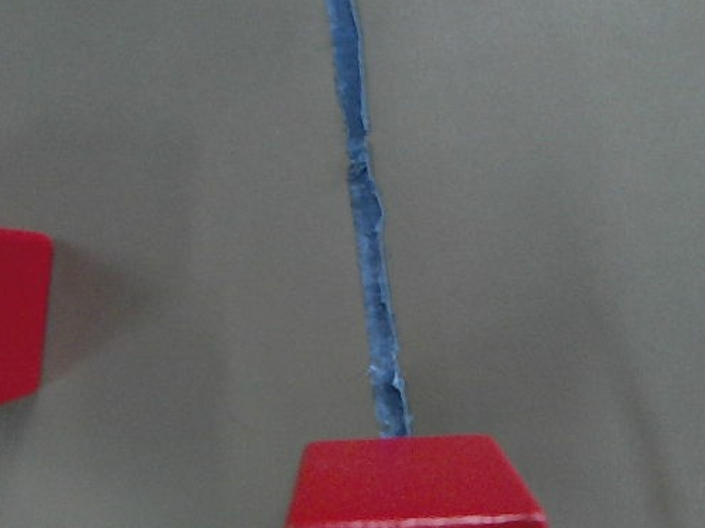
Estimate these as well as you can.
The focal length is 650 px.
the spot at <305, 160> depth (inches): 7.7
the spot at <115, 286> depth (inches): 7.9
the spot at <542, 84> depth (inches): 7.5
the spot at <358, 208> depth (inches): 7.6
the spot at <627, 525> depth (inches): 7.3
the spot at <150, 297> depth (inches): 7.9
